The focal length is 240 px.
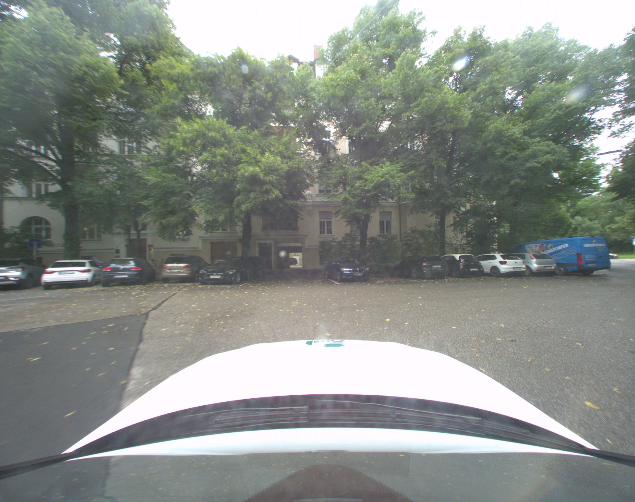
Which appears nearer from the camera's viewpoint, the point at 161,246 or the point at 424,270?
the point at 424,270

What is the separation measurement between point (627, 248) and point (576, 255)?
82691 mm

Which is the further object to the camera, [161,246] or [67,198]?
[161,246]

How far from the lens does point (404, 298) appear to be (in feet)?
24.8

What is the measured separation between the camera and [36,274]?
40.4ft

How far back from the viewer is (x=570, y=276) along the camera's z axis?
13.8m

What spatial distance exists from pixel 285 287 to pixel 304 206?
14225 millimetres

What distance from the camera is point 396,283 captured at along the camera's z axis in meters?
11.2

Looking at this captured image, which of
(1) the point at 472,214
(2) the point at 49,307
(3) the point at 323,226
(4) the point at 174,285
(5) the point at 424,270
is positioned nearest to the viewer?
(2) the point at 49,307

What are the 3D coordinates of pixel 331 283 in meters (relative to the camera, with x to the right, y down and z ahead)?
(0.46, 1.65, 11.61)

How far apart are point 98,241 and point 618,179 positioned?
47166mm

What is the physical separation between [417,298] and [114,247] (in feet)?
85.1

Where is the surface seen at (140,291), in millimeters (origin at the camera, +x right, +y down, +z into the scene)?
(-7672, 1755, 10028)

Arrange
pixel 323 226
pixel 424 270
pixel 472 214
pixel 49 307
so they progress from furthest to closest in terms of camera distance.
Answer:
pixel 323 226
pixel 472 214
pixel 424 270
pixel 49 307

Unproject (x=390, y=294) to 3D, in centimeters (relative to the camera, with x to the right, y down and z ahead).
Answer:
(236, 153, 820)

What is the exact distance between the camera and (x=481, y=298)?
23.8ft

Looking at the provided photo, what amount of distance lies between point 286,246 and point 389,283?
15.4 m

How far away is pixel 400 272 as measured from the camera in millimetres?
15822

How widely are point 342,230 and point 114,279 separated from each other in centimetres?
1748

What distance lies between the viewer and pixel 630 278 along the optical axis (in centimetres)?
1237

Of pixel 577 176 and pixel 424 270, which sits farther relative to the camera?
pixel 577 176

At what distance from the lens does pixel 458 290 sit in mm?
8878

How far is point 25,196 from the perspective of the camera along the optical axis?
21.0m
